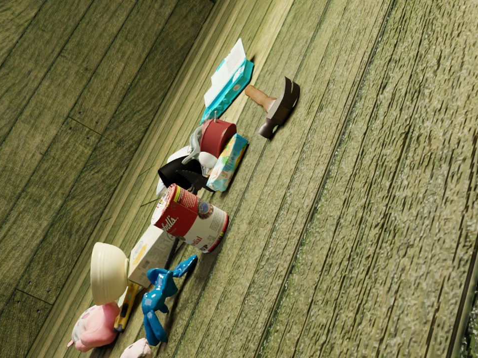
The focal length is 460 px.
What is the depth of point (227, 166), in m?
0.932
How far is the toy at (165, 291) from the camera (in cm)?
85.6
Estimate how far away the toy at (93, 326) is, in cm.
117.4
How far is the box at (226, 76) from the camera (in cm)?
134.9
